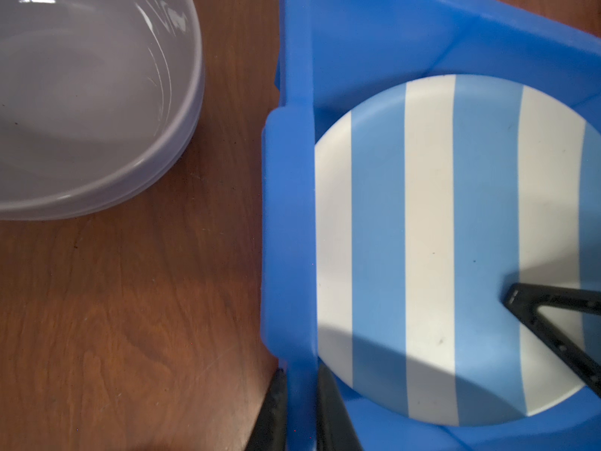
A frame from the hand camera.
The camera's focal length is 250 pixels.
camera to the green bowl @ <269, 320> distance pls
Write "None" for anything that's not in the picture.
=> None
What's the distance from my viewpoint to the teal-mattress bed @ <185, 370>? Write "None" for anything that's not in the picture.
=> None
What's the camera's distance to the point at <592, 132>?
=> 0.158 meters
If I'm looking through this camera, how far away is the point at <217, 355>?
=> 0.171 meters
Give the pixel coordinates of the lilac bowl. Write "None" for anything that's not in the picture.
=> <65, 109>
